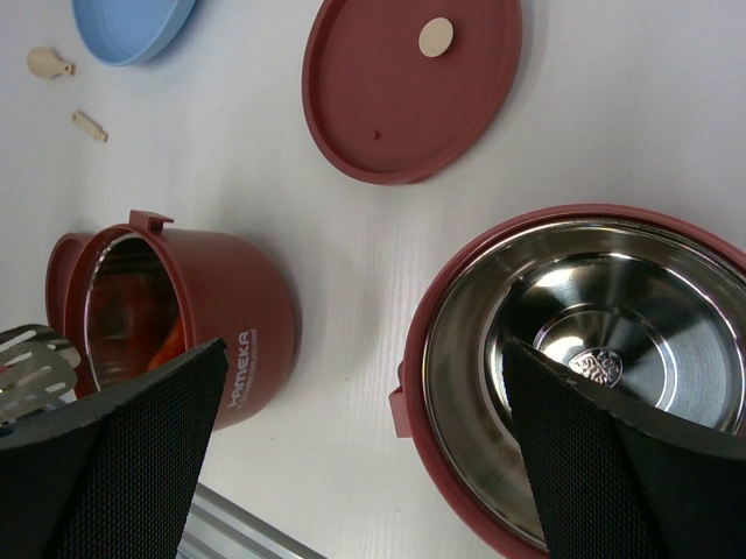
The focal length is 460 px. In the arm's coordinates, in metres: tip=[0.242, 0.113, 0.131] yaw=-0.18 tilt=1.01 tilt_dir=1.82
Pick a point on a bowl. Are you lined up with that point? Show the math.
Bowl: pixel (625, 294)
Spot straight below the gripper: (451, 328)
Offset right in the picture ≈ 0.068 m
Offset up in the picture ≈ 0.016 m
Picture right, in the arm's axes = (cos(yaw), sin(yaw)) = (cos(-0.18), sin(-0.18)) = (0.984, -0.179)
Picture up, in the arm's axes = (-sin(yaw), cos(yaw)) = (0.179, 0.984)
Move = offset right × picture right + offset up × picture up = 0.068 × (0.984, -0.179) + 0.016 × (0.179, 0.984) = (0.070, 0.004) m
Target = tip + move = (0.242, 0.113) + (0.070, 0.004) = (0.312, 0.117) m
Length of the move = √(0.070² + 0.004²) = 0.070 m
Lined up (within 0.02 m)? 0.070 ≥ 0.02, so no
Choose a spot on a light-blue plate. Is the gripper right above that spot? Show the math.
Light-blue plate: pixel (122, 32)
Spot straight below the gripper: (451, 328)
Offset right in the picture ≈ -0.351 m
Offset up in the picture ≈ 0.258 m
Picture right, in the arm's axes = (cos(yaw), sin(yaw)) = (cos(-0.18), sin(-0.18)) = (0.984, -0.179)
Picture up, in the arm's axes = (-sin(yaw), cos(yaw)) = (0.179, 0.984)
Move = offset right × picture right + offset up × picture up = -0.351 × (0.984, -0.179) + 0.258 × (0.179, 0.984) = (-0.299, 0.317) m
Target = tip + move = (0.242, 0.113) + (-0.299, 0.317) = (-0.057, 0.430) m
Length of the move = √((-0.299)² + 0.317²) = 0.436 m
Lined up (within 0.02 m)? 0.436 ≥ 0.02, so no
